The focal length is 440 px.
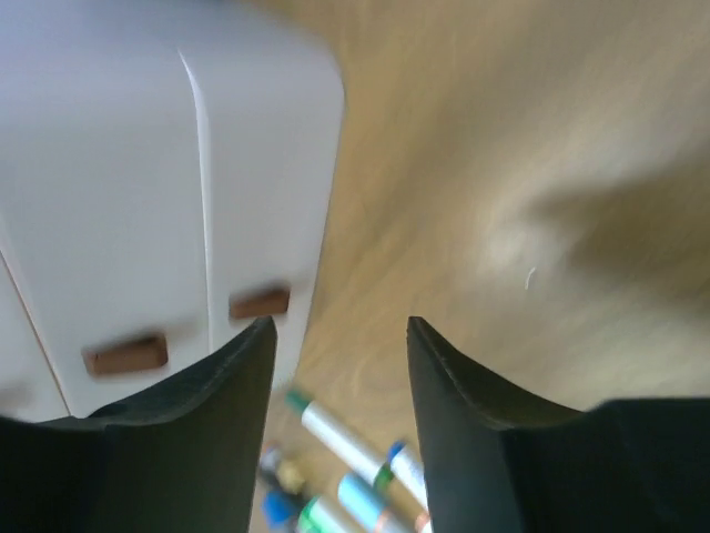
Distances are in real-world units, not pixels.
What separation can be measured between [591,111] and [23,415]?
263 millimetres

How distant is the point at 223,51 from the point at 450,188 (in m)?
0.109

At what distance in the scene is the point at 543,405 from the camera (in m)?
0.074

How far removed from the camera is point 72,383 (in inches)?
7.95

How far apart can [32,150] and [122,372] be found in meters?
0.117

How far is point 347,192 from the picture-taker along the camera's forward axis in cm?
23.9

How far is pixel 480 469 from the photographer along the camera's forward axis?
0.060 metres

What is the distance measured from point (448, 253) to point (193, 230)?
11.7 cm

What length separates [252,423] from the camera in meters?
0.111

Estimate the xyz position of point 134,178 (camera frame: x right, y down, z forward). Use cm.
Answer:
(-8.6, -3.5, 16.7)

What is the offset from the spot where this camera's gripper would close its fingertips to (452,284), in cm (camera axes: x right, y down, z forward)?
(4.9, -1.2, 5.2)

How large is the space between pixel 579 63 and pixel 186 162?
0.147 meters

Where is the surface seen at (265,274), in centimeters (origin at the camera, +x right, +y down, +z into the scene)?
(-5.4, 0.4, 25.3)

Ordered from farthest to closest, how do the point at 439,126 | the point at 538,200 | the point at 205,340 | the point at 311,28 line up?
the point at 205,340
the point at 311,28
the point at 439,126
the point at 538,200

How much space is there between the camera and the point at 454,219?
188 millimetres

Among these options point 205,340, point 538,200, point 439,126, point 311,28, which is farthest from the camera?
point 205,340

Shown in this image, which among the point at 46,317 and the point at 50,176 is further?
the point at 46,317

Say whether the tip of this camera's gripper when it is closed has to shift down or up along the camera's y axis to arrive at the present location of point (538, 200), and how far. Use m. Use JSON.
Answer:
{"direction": "up", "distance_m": 0.044}

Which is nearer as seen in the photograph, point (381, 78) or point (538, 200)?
point (538, 200)

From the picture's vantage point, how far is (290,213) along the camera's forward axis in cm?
23.8

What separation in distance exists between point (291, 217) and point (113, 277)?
94mm

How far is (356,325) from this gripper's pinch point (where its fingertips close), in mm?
126

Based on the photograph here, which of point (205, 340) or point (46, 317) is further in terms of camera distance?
point (205, 340)

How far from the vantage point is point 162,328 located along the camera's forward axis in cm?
22.1

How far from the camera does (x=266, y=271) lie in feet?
0.828

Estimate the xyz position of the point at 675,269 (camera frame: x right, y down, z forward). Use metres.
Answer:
(0.095, 0.000, 0.129)

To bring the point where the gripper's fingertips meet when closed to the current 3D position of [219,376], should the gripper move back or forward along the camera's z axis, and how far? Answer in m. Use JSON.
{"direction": "back", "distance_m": 0.056}
